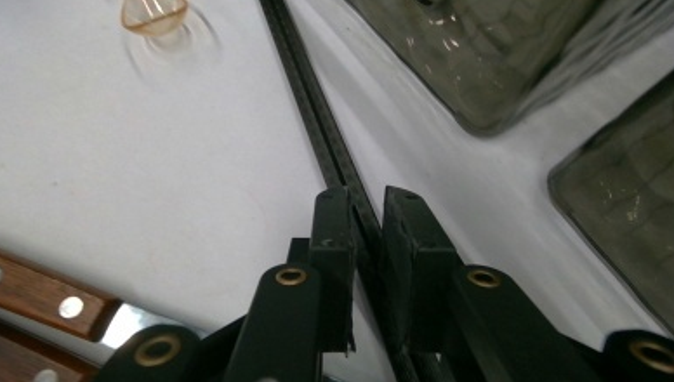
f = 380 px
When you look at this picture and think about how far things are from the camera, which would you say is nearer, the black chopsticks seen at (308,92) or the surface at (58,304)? The surface at (58,304).
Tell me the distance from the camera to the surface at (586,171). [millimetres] 109mm.
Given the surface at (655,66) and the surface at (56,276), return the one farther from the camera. The surface at (655,66).
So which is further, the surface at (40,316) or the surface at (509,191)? The surface at (509,191).
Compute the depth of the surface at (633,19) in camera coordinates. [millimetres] 112mm.
